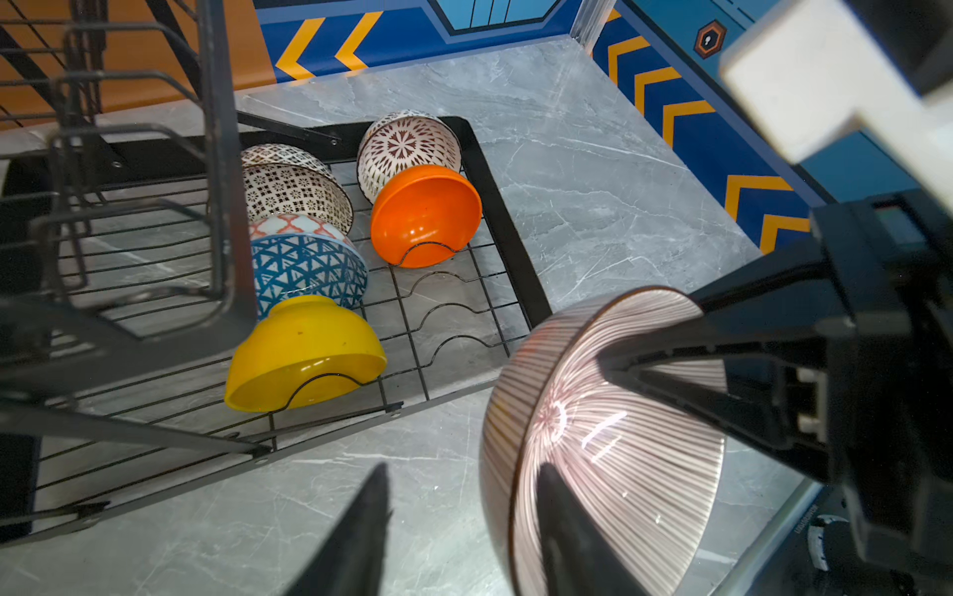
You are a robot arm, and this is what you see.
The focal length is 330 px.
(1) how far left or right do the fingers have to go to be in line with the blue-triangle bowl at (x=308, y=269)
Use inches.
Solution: Left by 4.7 inches
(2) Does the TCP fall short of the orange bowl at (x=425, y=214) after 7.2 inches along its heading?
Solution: Yes
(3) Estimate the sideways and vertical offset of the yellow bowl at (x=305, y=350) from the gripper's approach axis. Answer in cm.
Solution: Left by 10.2 centimetres, down by 3.7 centimetres
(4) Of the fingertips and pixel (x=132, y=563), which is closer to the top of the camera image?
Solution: The fingertips
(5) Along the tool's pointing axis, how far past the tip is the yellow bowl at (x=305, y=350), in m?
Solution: About 0.110 metres
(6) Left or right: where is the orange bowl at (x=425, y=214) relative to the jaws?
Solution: Left
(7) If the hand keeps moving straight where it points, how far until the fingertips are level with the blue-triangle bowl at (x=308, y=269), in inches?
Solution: About 6.7 inches
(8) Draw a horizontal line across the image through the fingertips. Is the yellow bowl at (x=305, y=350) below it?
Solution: No
